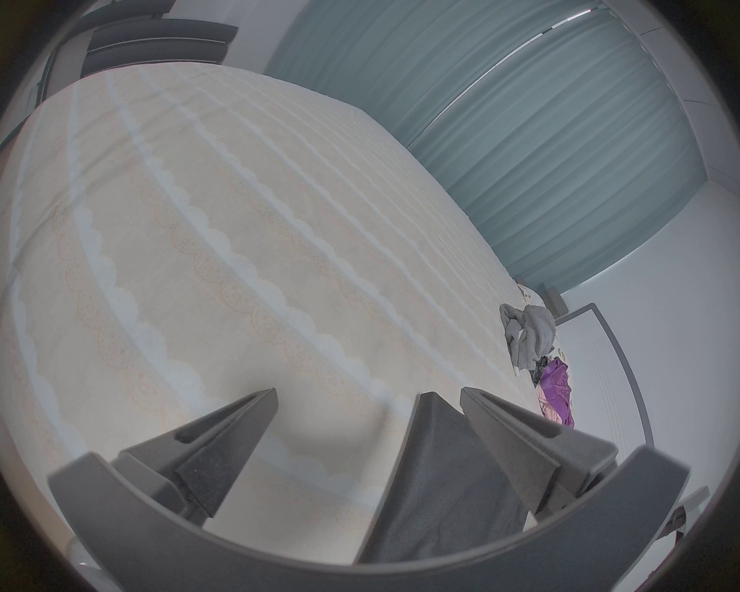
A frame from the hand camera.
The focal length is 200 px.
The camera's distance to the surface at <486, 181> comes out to 1143 millimeters.
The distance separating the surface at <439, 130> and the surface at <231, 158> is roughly 1465 millimeters.
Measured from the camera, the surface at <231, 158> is 160 millimeters away.
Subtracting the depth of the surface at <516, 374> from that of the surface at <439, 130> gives 683 millimeters.
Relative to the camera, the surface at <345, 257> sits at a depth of 200 millimeters.
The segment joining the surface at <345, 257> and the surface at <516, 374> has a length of 459 millimeters.
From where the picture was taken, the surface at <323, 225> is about 202 millimeters away.
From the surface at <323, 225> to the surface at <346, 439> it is 195 millimeters.
